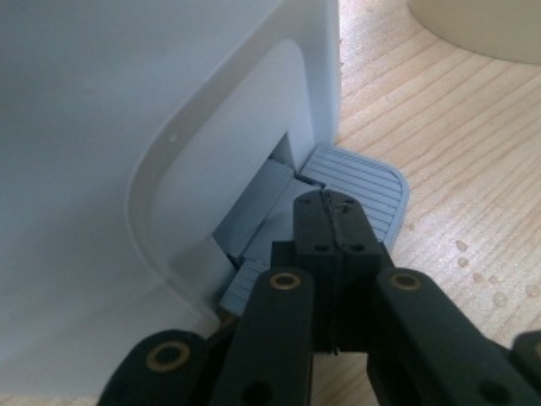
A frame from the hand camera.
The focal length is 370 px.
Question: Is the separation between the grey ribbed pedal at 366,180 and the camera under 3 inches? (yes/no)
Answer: No

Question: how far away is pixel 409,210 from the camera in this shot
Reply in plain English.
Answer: Judging by eye, pixel 409,210 is 5.0 inches from the camera.

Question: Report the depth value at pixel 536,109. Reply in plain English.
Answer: The image puts pixel 536,109 at a depth of 5.4 inches.

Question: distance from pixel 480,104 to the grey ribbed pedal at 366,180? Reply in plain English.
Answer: In the real scene, pixel 480,104 and the grey ribbed pedal at 366,180 are separated by 2.6 inches, point to point.

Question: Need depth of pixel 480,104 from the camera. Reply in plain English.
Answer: Pixel 480,104 sits 5.7 inches from the camera.

